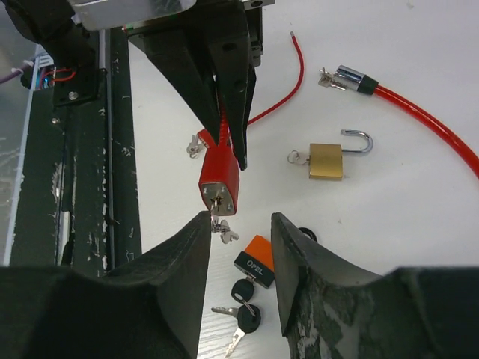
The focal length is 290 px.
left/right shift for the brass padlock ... 10 centimetres to the right.
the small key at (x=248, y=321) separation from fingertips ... 19 centimetres.
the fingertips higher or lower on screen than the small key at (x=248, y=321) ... Higher.
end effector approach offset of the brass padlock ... 17 centimetres.
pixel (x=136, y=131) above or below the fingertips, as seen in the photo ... Above.
